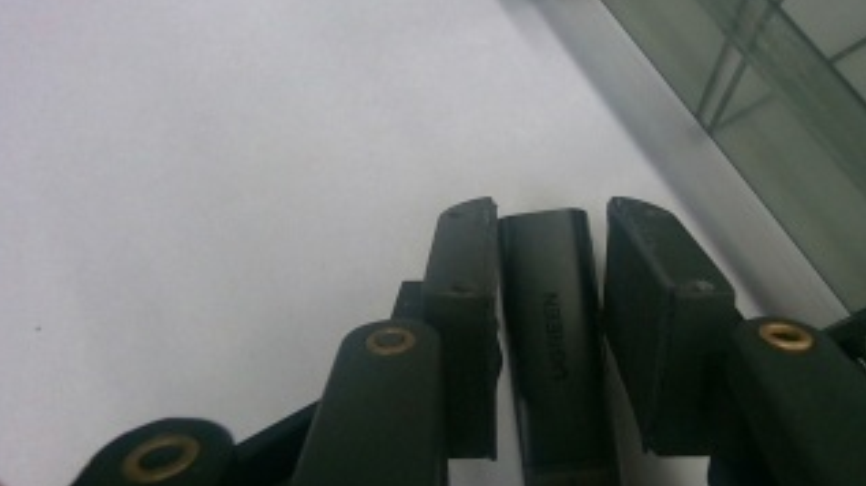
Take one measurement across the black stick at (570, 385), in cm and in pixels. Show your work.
Actual size ≈ 1.5 cm
Endpoints: (516, 392), (603, 381)
Size in pixels = √((603 − 516)² + (392 − 381)²) = 88 px
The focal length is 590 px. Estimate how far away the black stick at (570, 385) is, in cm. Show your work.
Distance = focal length × actual size / size in pixels = 590 × 1.5 / 88 = 10.1 cm
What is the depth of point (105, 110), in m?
0.135
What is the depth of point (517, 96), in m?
0.128
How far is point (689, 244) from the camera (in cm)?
8.6
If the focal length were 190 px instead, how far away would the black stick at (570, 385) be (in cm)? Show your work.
Distance = focal length × actual size / size in pixels = 190 × 1.5 / 88 = 3.2 cm
